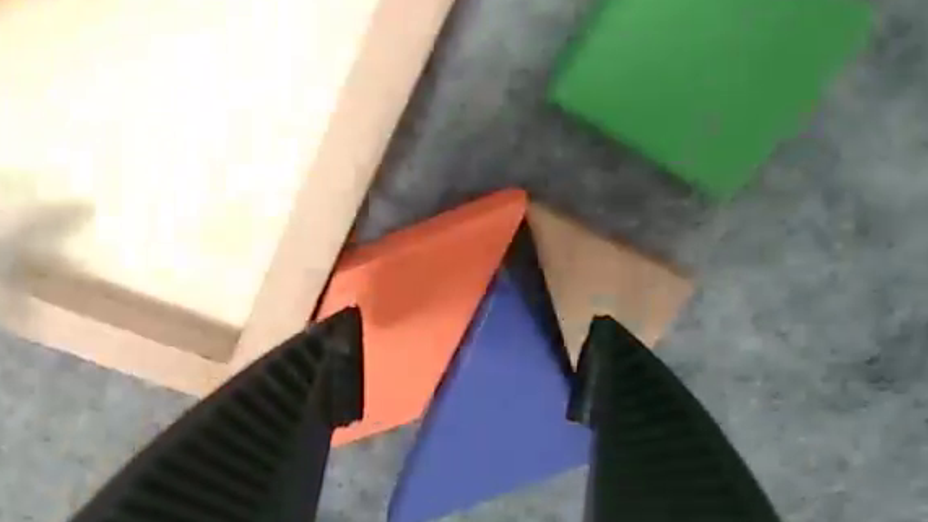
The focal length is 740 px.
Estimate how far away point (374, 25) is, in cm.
10.9
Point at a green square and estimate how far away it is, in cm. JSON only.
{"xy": [702, 60], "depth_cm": 10.9}
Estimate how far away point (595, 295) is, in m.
0.13
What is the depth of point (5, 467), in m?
0.16
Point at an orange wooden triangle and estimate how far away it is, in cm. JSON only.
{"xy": [416, 282], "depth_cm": 13.0}
